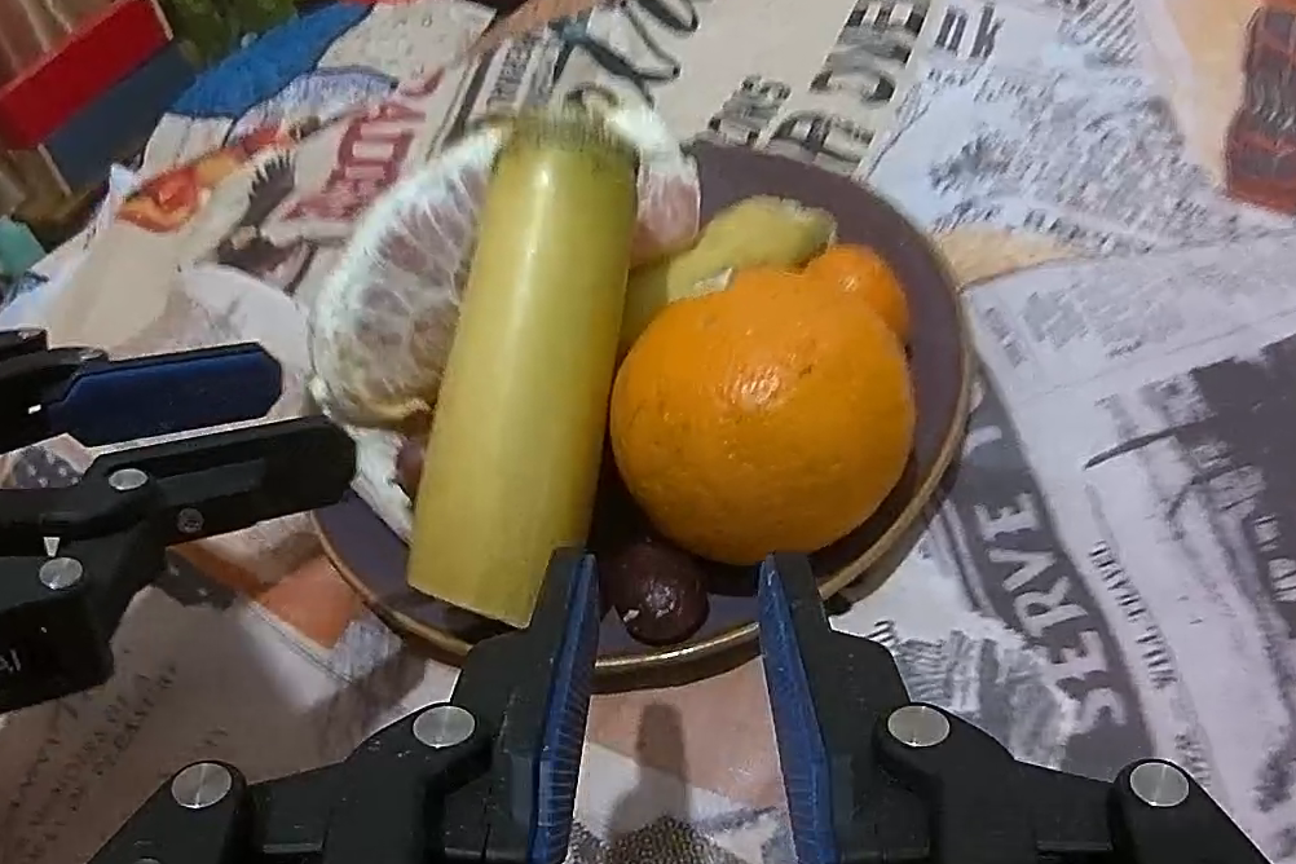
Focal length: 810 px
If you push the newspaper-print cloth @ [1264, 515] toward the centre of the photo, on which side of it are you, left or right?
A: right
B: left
A
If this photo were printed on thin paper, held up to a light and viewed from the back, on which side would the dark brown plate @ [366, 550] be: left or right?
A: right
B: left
A
